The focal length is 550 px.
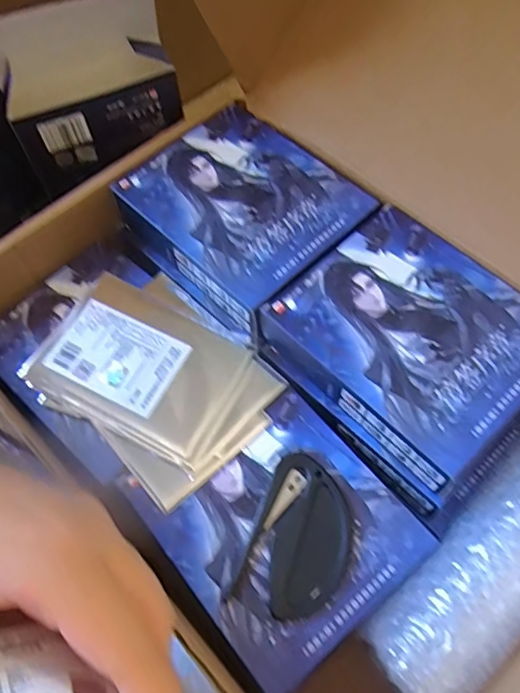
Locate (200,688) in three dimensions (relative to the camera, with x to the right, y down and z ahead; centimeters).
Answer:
(-4.8, 27.7, 44.4)

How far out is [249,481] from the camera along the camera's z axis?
0.882 feet

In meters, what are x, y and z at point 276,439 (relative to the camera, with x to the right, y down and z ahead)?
(0.008, 0.047, 0.277)

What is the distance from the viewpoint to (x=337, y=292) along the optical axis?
28.1 cm

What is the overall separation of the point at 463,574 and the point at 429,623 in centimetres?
2.4

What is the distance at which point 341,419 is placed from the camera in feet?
0.931

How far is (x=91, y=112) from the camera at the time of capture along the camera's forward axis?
0.325m

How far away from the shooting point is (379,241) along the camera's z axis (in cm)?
29.4

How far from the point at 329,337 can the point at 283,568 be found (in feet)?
0.362

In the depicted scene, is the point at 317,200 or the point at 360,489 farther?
the point at 317,200

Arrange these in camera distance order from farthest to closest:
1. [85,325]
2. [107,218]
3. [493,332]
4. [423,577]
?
1. [107,218]
2. [85,325]
3. [493,332]
4. [423,577]

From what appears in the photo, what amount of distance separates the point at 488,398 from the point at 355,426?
65mm

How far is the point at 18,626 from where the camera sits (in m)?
0.169

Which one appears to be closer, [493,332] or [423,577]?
[423,577]

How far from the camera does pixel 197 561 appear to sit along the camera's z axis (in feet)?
0.826

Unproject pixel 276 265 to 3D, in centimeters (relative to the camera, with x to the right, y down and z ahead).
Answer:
(0.9, -4.3, 28.9)

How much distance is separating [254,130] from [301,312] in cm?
13.0

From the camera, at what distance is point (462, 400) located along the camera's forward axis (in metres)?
0.251

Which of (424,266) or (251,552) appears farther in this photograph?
(424,266)

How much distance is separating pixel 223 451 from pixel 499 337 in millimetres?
146

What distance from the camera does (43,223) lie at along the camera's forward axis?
0.306 m

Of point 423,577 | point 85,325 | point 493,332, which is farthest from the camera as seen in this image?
point 85,325

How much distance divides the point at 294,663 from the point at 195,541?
6.7 centimetres
